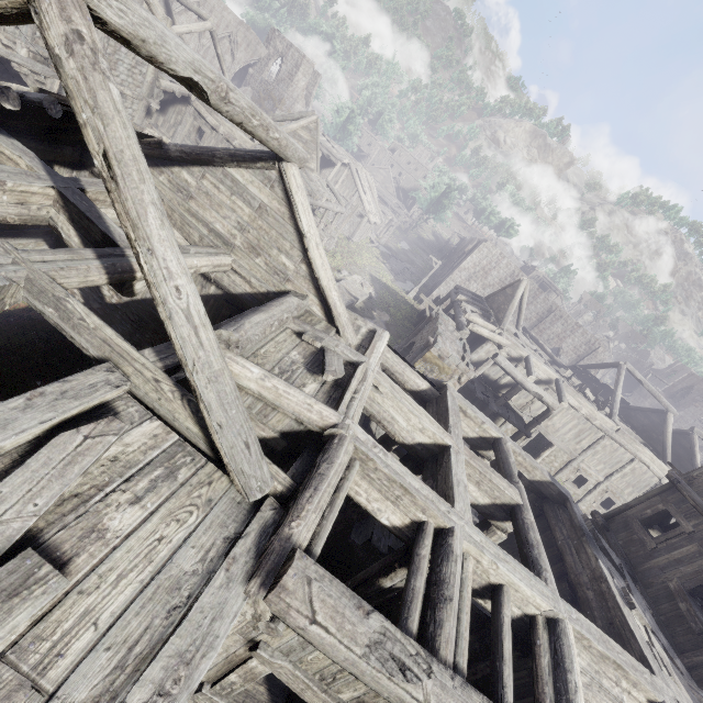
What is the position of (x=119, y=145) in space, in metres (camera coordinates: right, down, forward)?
(-2.16, -1.92, 3.27)

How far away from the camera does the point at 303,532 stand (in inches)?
153

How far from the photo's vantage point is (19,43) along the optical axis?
12.7m

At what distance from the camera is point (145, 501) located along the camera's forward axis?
341 cm

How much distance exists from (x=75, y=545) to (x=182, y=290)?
2370mm

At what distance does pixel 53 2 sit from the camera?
2.99 meters

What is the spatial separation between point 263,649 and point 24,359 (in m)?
9.91

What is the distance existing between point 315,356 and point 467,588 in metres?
4.40

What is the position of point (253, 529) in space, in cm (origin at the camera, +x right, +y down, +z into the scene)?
(-105, 191, 376)

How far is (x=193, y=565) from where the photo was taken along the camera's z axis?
3264 millimetres

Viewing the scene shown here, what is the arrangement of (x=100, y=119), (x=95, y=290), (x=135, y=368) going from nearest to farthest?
(x=100, y=119) → (x=135, y=368) → (x=95, y=290)

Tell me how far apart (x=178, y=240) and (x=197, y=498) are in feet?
22.4

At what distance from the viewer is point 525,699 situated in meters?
7.21

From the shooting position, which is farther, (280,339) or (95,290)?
(95,290)

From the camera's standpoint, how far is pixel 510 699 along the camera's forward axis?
14.1ft

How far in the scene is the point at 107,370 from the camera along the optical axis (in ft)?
13.3

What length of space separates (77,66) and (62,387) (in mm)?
2967

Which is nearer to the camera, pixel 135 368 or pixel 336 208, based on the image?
pixel 135 368

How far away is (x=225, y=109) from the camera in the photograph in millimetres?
5273

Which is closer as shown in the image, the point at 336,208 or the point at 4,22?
the point at 4,22

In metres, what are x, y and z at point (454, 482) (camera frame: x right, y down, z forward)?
(1.80, 2.30, 6.15)

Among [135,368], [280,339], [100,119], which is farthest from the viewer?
[280,339]

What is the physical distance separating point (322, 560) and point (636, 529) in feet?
34.3
